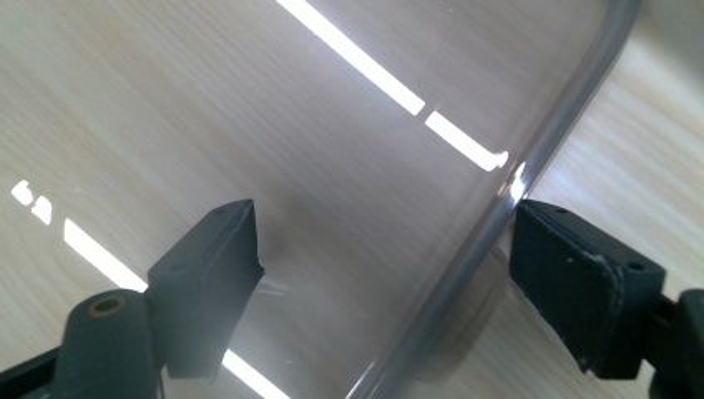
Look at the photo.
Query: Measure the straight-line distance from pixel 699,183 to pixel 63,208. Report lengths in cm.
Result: 19.5 centimeters
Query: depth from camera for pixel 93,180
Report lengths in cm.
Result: 11.7 centimeters
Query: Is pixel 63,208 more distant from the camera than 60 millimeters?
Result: yes
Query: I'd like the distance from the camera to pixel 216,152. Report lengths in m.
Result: 0.113 meters
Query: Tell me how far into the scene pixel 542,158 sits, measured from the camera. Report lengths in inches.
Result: 4.2 inches
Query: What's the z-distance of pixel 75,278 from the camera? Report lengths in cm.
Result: 11.8 centimeters
